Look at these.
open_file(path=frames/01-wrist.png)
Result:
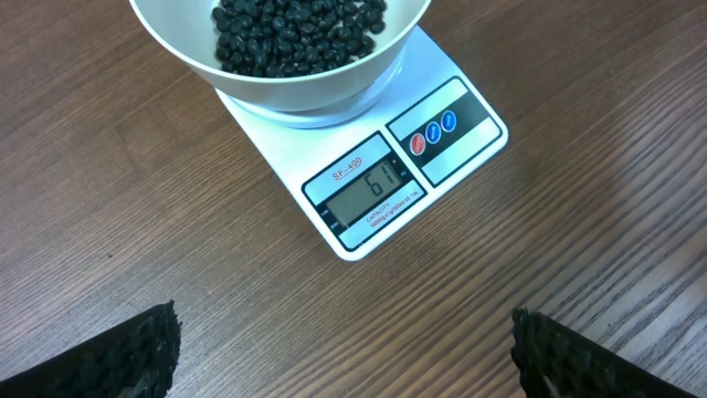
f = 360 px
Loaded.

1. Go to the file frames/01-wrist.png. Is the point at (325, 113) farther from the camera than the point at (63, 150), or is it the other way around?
The point at (63, 150).
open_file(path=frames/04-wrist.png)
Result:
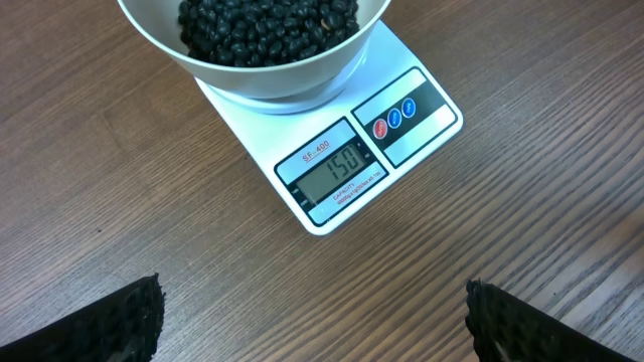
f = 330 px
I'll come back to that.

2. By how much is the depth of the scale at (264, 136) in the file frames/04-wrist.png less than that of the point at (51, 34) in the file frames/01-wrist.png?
4.7 cm.
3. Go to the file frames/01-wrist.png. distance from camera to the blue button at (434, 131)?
25.2 cm.
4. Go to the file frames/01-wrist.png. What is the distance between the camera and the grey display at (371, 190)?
24.2 cm.
